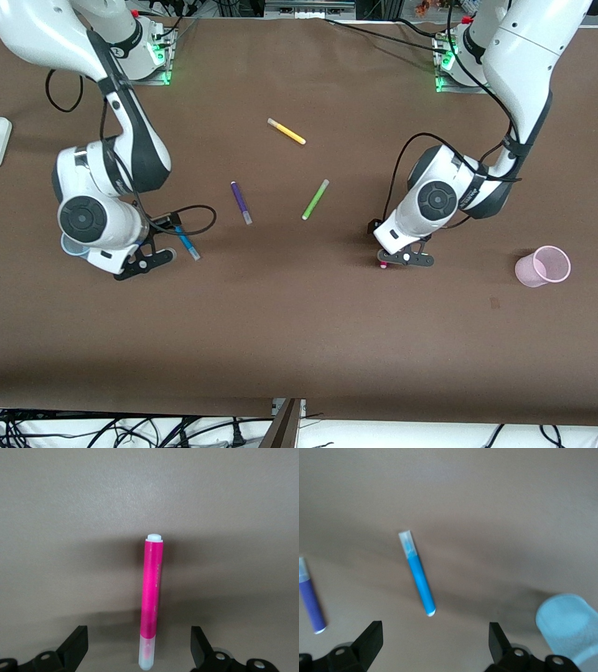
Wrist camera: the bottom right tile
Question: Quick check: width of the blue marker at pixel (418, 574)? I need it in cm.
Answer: Best guess: 1.6 centimeters.

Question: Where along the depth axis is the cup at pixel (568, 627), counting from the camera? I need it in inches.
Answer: About 11.3 inches from the camera.

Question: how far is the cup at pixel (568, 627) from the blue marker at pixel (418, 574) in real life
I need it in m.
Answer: My estimate is 0.252 meters.

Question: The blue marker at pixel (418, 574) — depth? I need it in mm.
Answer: I'd say 257 millimeters.

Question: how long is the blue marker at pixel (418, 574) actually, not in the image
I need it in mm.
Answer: Somewhere around 134 millimeters.

